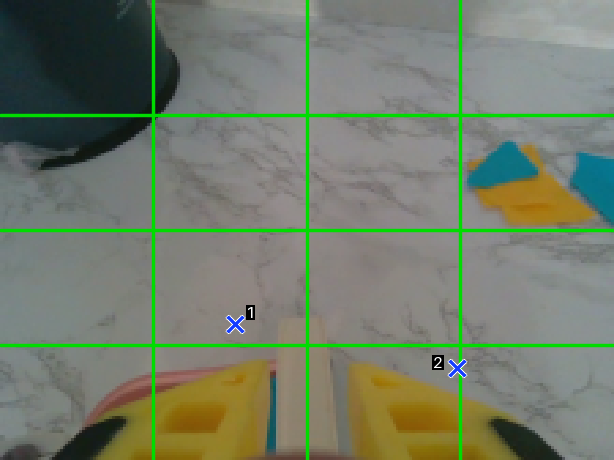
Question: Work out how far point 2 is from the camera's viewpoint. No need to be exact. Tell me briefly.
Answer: Roughly 24 centimetres.

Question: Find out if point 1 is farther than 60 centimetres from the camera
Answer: No

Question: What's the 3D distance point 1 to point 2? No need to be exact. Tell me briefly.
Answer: Estimated: 15 centimetres.

